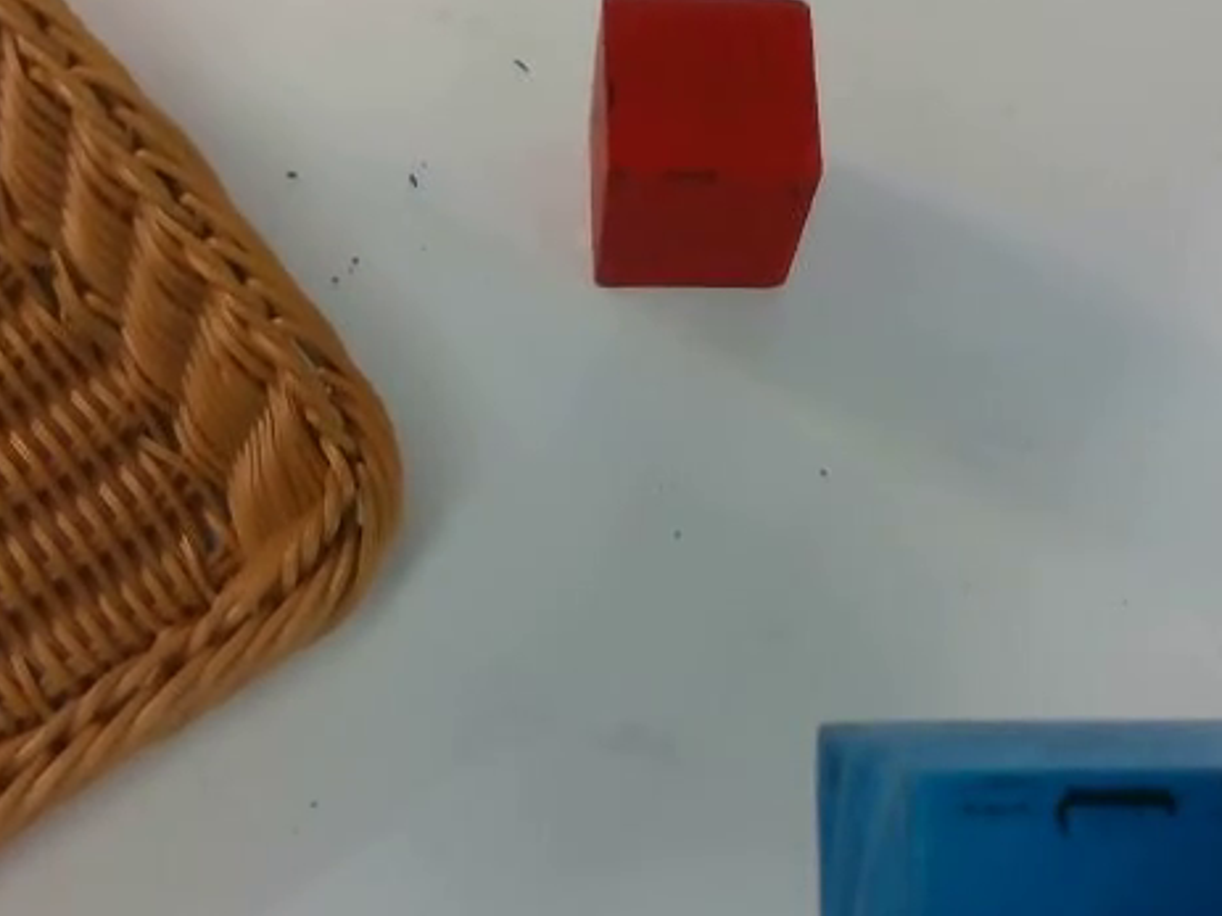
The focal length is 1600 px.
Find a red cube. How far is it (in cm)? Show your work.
Pixel: (700, 135)
Endpoints: (592, 139), (819, 143)
Apparent span = sqrt((819 - 592)^2 + (143 - 139)^2) = 227 px
True span ≈ 5.2 cm
Distance from the camera = focal length * true span / apparent span = 1600 * 5.2 / 227 = 36.7 cm
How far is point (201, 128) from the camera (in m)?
0.410
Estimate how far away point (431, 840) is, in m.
0.352
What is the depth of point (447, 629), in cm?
36.9
